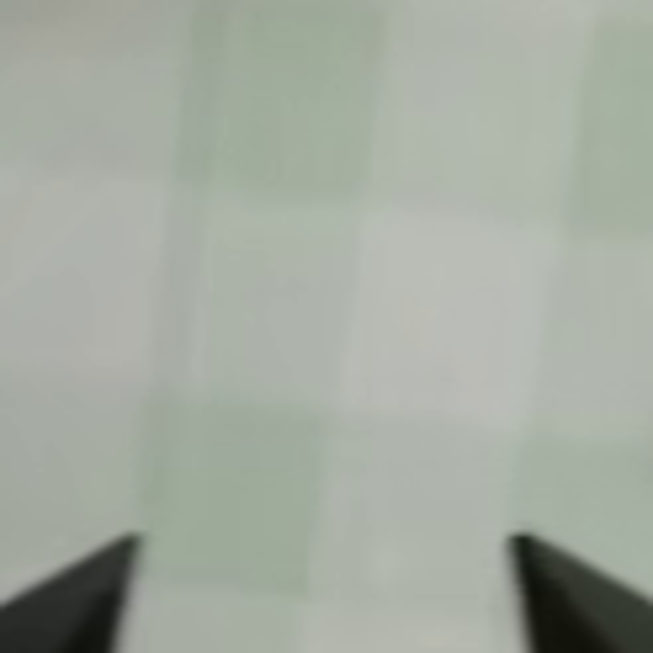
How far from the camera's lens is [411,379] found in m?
0.263

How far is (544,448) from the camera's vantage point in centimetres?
26.4

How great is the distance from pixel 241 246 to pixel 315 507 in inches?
2.32

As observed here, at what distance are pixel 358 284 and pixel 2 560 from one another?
99mm

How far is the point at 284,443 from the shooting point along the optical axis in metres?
0.264

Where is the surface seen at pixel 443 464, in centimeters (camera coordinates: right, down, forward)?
(2.5, 3.0, 26.4)

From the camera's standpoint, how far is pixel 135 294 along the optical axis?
0.261m

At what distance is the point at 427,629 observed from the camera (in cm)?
26.8

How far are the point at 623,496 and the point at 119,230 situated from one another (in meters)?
0.123

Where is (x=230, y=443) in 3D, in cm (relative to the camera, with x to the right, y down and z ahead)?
(-2.1, 2.5, 26.5)

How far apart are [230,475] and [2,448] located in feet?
0.165

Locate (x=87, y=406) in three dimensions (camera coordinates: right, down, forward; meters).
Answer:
(-0.052, 0.017, 0.264)

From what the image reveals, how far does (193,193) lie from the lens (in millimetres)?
259

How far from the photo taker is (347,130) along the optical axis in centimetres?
25.6

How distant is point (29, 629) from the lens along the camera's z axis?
0.153 meters

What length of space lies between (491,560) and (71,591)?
12.3 cm

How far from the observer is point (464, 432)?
264 mm

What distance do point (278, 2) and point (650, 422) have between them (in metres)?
0.119
